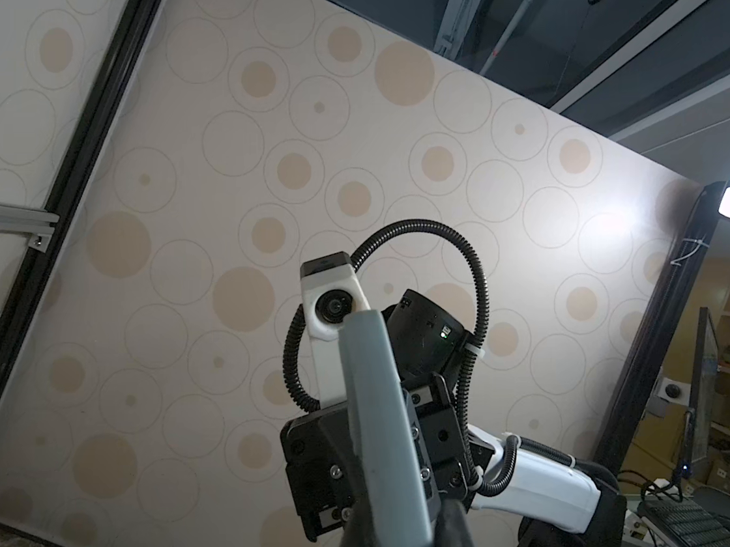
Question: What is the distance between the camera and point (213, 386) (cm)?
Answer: The camera is 78.5 centimetres from point (213, 386).

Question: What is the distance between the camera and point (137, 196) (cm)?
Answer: The camera is 78.3 centimetres from point (137, 196).

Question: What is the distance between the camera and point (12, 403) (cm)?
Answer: The camera is 79.3 centimetres from point (12, 403).

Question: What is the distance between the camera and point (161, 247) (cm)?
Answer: The camera is 78.3 centimetres from point (161, 247).

